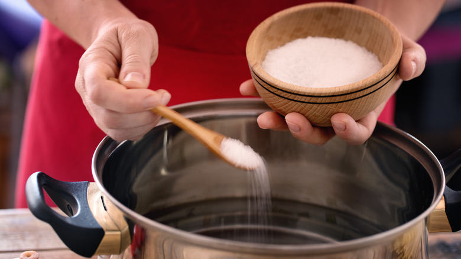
Q: Camera distance of the pot rim?
A: 51.5 centimeters
Q: If I'm looking through this camera, how far away is the spot at (338, 43)?
A: 74.7 centimeters
Q: Give me the depth of the spot at (379, 208).
A: 74.4 centimeters
Q: depth from camera for the spot at (309, 116)
A: 66.6 centimeters
Q: Report the point-to-point distance between the pot rim at (278, 247) and the spot at (309, 116).
A: 18.8 centimeters
Q: What's the z-distance of the spot at (148, 117) from the camera?
A: 66.2 centimeters
Q: Now find how far the spot at (148, 117) is from the spot at (338, 43).
A: 23.7 centimeters
